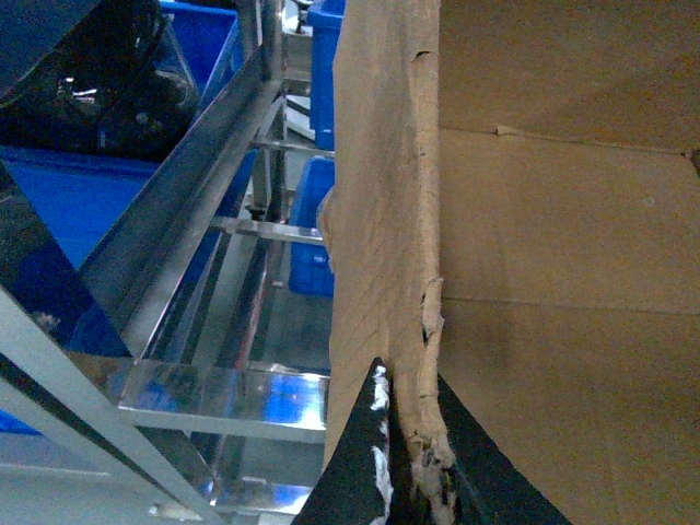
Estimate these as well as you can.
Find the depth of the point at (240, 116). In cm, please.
69 cm
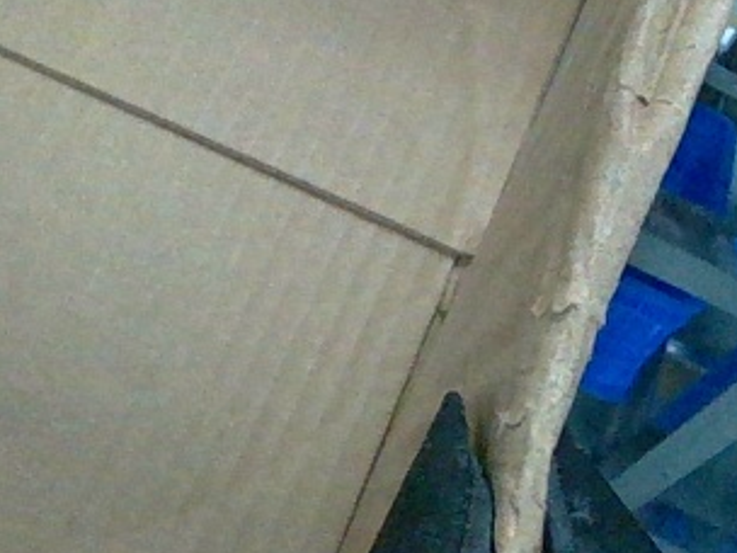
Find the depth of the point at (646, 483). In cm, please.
85 cm
